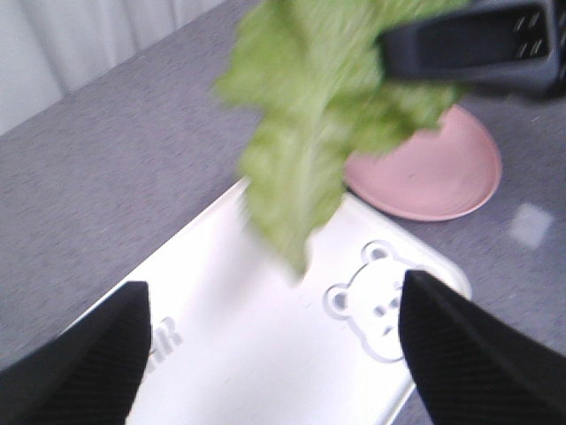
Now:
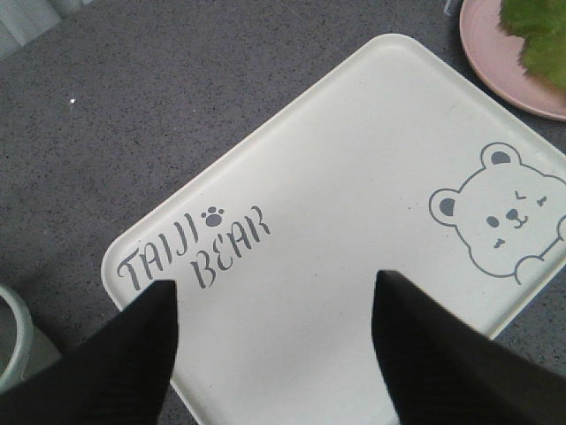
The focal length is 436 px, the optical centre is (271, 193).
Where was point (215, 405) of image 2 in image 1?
out of view
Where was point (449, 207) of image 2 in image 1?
[341, 301]
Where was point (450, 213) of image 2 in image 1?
[343, 307]
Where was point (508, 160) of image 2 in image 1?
[386, 255]
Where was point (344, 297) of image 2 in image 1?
[254, 402]
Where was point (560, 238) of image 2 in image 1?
hidden
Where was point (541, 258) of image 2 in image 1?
hidden
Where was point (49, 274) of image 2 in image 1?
out of view
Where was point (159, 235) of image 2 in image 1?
hidden
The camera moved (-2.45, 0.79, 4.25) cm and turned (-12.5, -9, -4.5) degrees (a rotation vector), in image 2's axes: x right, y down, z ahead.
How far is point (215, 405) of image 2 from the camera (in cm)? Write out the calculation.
Match in image 1: out of view, so can't triangulate
Depth by eye: about 33.9 cm
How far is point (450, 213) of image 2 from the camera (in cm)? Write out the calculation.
Match in image 1: (343, 307)
Lens distortion: small
Without the rotation = (343, 307) rotated by (12.5, 9, 4.5) degrees = (407, 220)
Shift in x = 407 - 450 = -43 px
Pixels from centre = 407 - 271 = 136 px
Depth = (focal length * move right - pixels from centre * move ahead) / shift = (436 * (-2.45) - 136 * 4.25) / (-43) = (-1068.2 - 578) / (-43) = -1646.2 / (-43) = 38.3 cm
